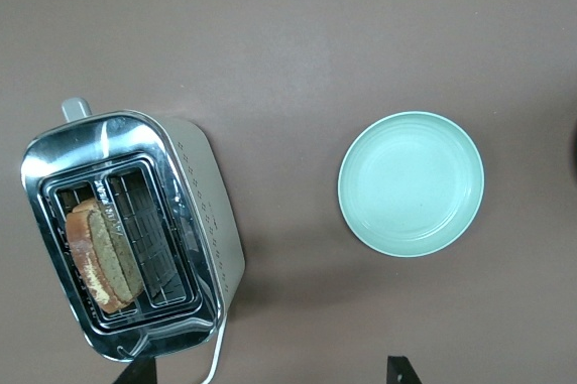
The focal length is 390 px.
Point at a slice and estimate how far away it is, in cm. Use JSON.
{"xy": [103, 257], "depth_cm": 34.8}
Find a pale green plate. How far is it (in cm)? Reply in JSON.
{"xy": [412, 176], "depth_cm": 54.7}
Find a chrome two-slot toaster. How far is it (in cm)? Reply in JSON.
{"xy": [147, 167], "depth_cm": 36.4}
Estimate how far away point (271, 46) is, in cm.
51.7
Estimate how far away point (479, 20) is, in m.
0.51
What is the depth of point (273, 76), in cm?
52.4
